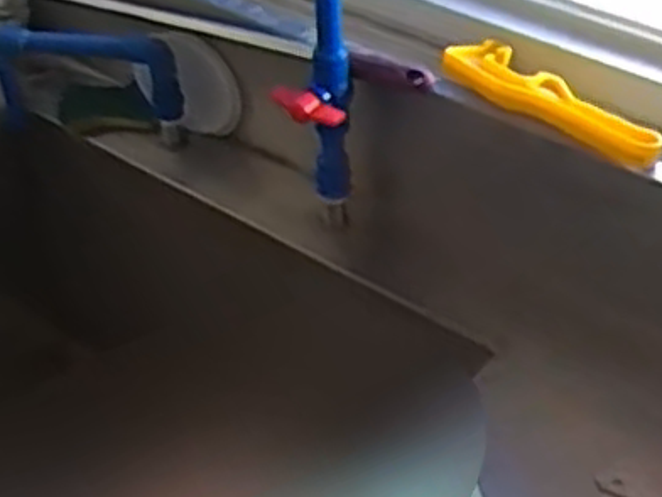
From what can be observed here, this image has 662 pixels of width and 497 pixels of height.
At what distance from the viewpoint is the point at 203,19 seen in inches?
36.70

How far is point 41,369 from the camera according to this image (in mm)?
1250

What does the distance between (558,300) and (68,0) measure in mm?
541

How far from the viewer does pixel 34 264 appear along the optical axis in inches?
45.25

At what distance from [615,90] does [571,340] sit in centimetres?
22.3

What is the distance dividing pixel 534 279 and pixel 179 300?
453mm

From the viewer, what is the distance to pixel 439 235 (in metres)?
0.93

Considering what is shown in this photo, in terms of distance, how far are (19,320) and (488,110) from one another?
65.0cm

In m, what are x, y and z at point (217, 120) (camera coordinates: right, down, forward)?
(-0.108, -0.121, 0.994)

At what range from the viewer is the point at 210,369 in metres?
1.27

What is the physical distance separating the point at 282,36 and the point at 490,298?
0.30m

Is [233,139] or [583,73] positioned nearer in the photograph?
[583,73]

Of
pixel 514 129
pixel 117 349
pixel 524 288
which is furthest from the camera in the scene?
pixel 117 349

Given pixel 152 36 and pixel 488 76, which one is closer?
pixel 488 76

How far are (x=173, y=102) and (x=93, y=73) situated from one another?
0.395 ft

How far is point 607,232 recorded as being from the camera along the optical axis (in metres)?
0.84

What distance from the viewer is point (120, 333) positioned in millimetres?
1224

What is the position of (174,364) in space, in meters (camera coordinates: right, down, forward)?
(-0.187, 0.139, 1.259)

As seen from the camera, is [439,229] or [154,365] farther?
[154,365]

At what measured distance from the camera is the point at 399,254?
983 millimetres

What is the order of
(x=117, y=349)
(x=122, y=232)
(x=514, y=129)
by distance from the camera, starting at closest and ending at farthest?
1. (x=514, y=129)
2. (x=122, y=232)
3. (x=117, y=349)

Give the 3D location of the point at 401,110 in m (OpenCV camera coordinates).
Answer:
(0.057, -0.112, 0.848)

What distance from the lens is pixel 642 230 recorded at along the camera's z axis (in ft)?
2.69
